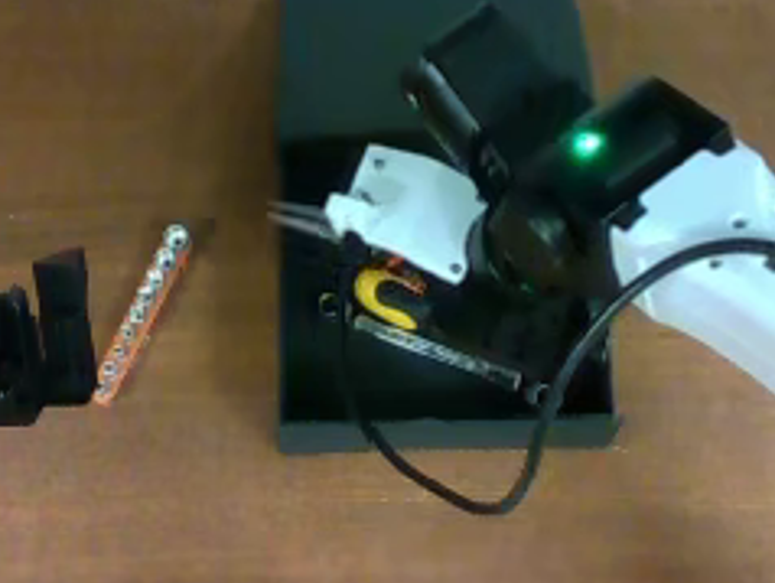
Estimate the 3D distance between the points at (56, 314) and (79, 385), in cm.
3.5
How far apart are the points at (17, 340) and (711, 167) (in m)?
0.30
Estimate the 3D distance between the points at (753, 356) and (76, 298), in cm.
29.5
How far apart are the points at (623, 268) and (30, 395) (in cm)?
26.4
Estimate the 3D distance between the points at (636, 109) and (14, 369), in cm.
28.8
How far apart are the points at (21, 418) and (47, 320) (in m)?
0.04
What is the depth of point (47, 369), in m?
0.67
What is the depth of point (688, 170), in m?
0.56
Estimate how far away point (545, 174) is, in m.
0.58
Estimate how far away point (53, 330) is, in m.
0.66
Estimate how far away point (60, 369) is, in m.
0.67
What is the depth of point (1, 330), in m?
0.64
